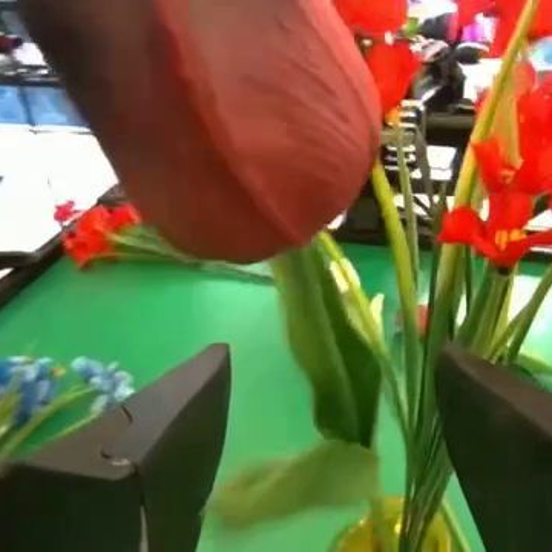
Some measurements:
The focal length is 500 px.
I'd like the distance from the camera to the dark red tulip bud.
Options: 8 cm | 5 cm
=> 5 cm
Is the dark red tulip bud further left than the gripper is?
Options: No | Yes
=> Yes
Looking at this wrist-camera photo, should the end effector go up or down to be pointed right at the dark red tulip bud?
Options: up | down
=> up
